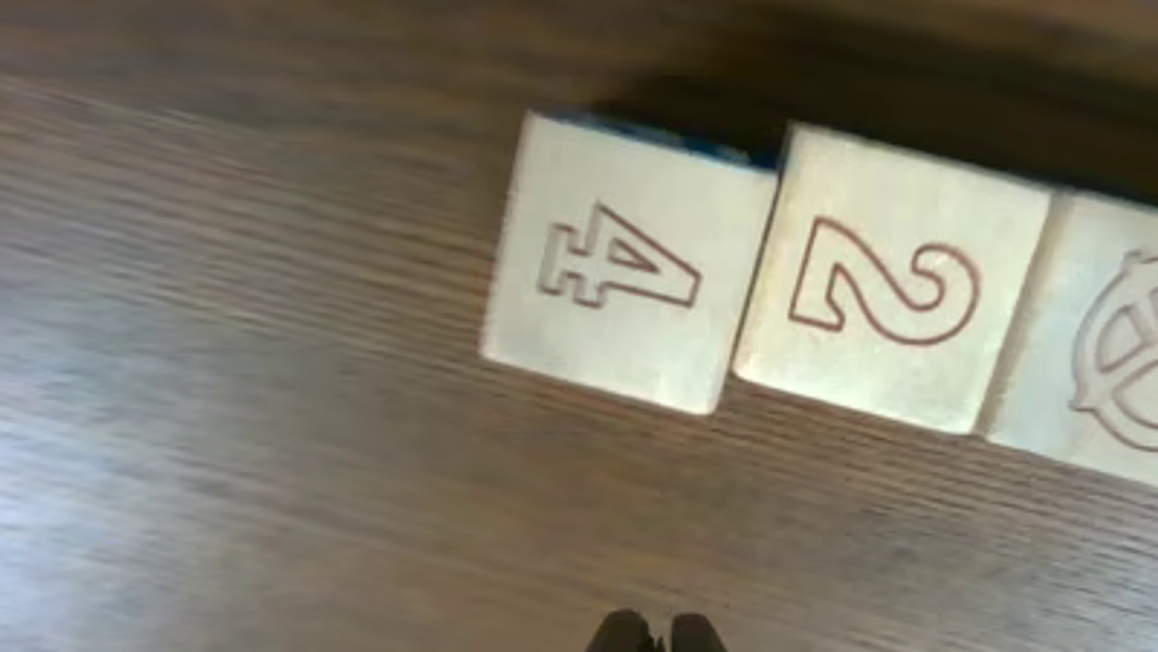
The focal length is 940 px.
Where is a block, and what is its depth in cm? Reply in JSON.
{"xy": [638, 215], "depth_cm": 11.0}
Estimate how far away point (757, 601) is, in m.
0.151
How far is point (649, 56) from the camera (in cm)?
13.3
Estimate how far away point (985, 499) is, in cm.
14.3
